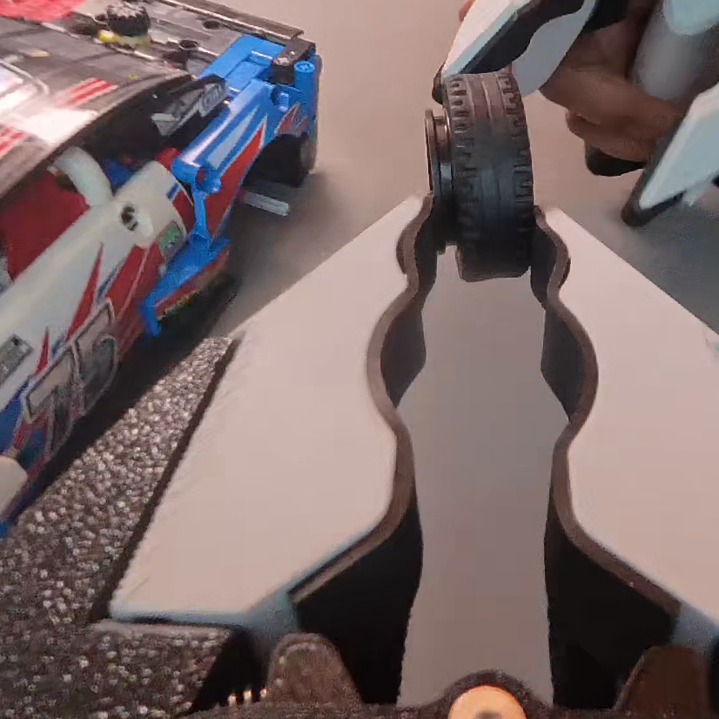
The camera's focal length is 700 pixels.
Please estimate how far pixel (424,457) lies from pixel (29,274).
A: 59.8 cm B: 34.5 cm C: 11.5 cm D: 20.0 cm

C

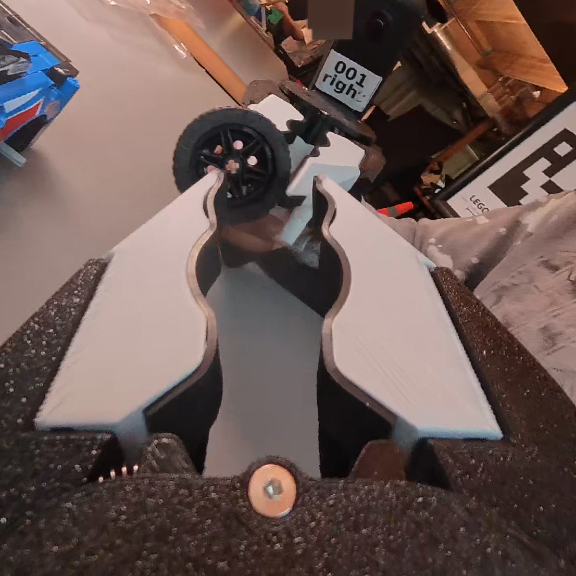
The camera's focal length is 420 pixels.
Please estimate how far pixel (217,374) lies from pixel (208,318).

1.1 cm

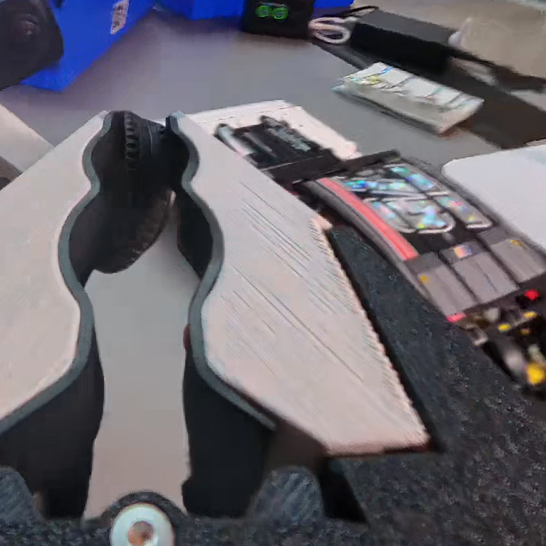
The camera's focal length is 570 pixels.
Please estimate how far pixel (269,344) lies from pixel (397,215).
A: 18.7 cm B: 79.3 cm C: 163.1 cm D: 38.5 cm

A

